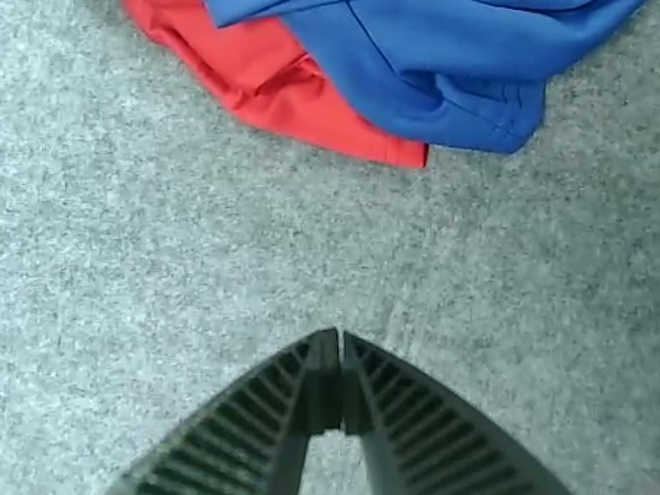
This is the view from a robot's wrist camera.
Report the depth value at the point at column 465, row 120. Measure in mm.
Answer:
approximately 264 millimeters
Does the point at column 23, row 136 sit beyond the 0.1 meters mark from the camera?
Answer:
yes
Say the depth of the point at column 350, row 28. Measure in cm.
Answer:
approximately 23.8 centimeters
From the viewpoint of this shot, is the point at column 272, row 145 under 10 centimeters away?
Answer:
no
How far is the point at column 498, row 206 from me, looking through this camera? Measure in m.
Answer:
approximately 0.277 meters
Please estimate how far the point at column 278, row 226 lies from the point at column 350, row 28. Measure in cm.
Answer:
approximately 9.3 centimeters
